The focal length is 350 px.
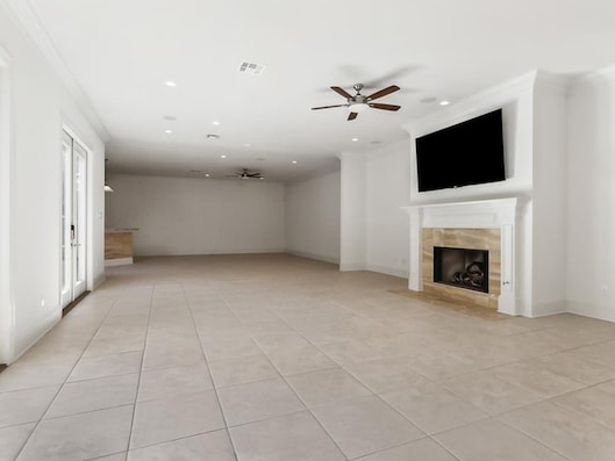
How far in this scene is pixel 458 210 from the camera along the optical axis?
5509 mm

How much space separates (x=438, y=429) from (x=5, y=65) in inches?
170

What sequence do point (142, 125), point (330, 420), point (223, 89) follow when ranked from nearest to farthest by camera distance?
1. point (330, 420)
2. point (223, 89)
3. point (142, 125)

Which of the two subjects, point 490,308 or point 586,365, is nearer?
point 586,365

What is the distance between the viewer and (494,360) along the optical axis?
3099mm

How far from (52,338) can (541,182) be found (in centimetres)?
615

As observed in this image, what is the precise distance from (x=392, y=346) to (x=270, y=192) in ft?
40.7

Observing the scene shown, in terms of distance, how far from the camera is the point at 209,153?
9.32 m

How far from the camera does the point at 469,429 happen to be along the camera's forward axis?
80.6 inches

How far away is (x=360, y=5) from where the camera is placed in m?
3.00

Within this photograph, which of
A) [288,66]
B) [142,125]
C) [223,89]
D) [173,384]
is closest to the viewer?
[173,384]

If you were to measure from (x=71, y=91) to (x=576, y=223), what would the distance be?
712 cm

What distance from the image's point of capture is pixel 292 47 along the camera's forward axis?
12.2 ft

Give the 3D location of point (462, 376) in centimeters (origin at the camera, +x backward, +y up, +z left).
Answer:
(-276, -116, -123)

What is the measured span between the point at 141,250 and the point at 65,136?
914 cm

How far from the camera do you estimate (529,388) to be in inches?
101

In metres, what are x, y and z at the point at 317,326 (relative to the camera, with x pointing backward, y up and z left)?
(-4.12, -1.14, -0.12)

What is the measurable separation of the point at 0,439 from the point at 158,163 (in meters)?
9.83

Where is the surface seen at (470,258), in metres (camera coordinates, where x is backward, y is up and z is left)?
(-5.73, -0.46, -2.68)

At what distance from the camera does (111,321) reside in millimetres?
4345

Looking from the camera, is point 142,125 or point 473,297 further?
point 142,125

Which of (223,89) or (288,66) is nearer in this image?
(288,66)

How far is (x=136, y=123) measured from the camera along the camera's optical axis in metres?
6.58
